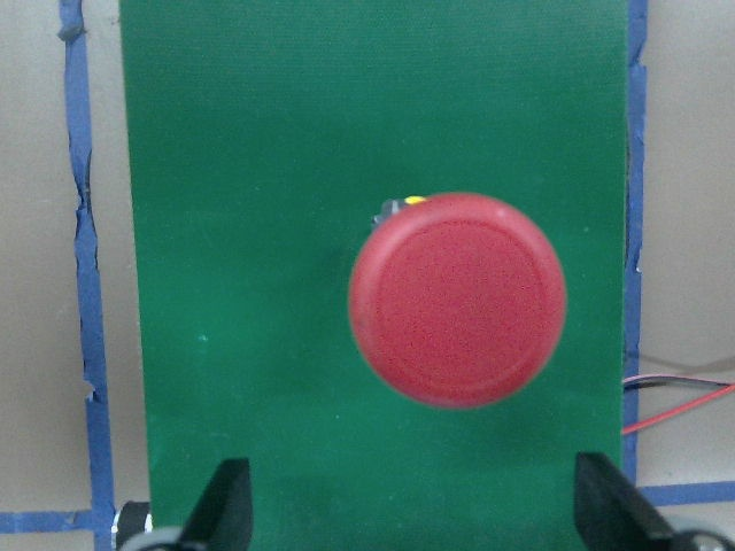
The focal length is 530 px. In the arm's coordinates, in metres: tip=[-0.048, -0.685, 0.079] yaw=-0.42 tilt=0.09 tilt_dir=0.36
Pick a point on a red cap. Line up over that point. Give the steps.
Red cap: pixel (456, 301)
Where the gripper would land: (406, 460)
Gap right in the picture ≈ 0.012 m
Gap up in the picture ≈ 0.051 m
Picture right, in the arm's axes = (cos(yaw), sin(yaw)) = (cos(-0.42), sin(-0.42)) = (0.913, -0.408)
Picture up, in the arm's axes = (-sin(yaw), cos(yaw)) = (0.408, 0.913)
Move = gap right · picture right + gap up · picture up = 0.012 · (0.913, -0.408) + 0.051 · (0.408, 0.913) = (0.032, 0.042) m
New position = tip + move = (-0.048, -0.685) + (0.032, 0.042) = (-0.016, -0.643) m
Distance to move = √(0.032² + 0.042²) = 0.053 m
Lined up before the move (within 0.02 m)? 0.053 ≥ 0.02, so no
